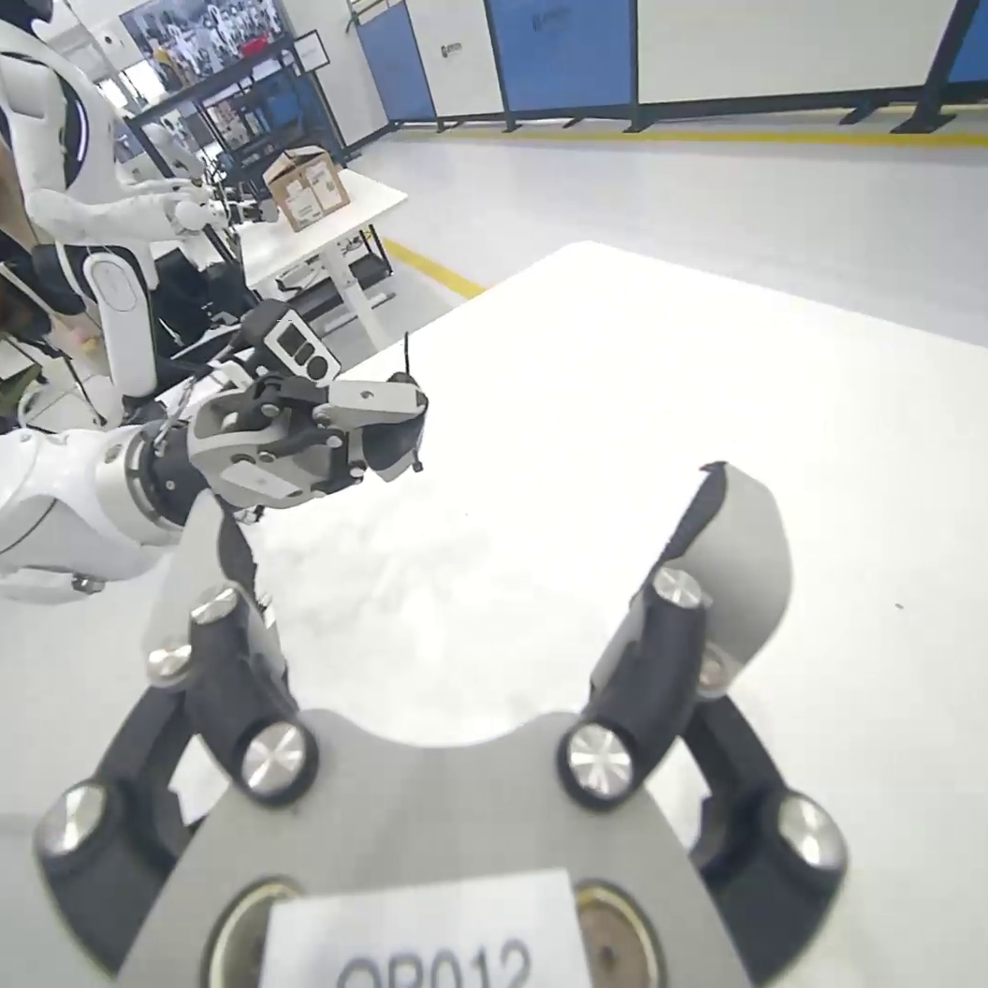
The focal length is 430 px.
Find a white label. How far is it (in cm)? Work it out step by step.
Position in the image: (509, 931)
Opposite edges: (268, 928), (578, 928)
Size in the image = 578 - 268 = 310 px
True size ~ 3.3 cm
Depth = focal length * true size / size in the image = 430 * 3.3 / 310 = 4.6 cm
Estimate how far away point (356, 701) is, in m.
0.298
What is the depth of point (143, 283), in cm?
134.9
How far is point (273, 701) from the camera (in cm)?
6.7
